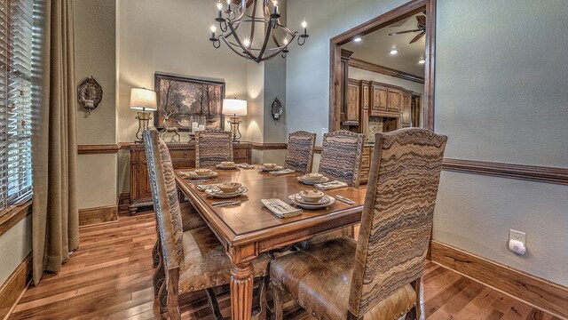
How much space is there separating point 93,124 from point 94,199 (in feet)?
2.78

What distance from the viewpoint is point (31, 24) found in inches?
70.7

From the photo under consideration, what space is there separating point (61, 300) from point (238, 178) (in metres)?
1.36

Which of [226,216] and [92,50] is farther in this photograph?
[92,50]

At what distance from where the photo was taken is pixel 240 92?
445cm

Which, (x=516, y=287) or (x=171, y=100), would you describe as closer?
(x=516, y=287)

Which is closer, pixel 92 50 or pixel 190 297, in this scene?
pixel 190 297

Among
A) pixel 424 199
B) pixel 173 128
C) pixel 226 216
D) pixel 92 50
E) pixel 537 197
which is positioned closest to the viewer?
pixel 424 199

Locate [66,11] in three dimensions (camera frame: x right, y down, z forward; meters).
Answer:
(-1.82, -1.24, 2.07)

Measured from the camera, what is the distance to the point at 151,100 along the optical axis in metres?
3.23

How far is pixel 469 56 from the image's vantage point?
6.36ft

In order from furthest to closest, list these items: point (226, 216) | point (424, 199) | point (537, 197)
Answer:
point (537, 197) → point (226, 216) → point (424, 199)

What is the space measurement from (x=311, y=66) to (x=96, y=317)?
3550 millimetres

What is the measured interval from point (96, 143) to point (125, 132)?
86 centimetres

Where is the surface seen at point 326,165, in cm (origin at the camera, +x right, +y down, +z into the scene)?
(38, 5, 225)

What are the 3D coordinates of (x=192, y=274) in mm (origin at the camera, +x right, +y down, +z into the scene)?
(-429, 532, 1157)

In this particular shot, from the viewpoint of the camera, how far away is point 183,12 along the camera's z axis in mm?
3896

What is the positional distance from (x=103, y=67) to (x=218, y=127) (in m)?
1.78

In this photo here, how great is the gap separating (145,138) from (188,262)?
655 mm

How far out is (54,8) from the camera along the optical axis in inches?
72.8

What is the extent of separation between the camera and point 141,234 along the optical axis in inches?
104

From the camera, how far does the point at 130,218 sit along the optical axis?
3125mm

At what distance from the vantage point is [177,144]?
3.46 m
